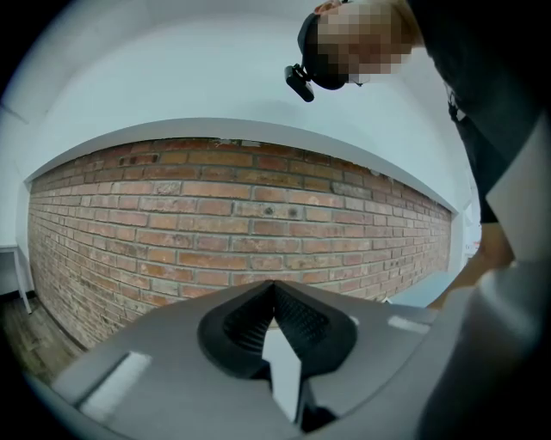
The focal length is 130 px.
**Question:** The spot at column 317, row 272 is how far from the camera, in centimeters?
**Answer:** 45.3

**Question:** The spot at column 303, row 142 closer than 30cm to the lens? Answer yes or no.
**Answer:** No.

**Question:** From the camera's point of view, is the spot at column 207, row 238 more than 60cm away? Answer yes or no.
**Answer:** No.

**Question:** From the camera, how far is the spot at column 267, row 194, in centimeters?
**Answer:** 43.0

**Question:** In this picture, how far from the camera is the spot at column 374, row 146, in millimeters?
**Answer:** 376

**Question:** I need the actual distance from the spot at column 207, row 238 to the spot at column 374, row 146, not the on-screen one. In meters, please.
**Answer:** 0.674

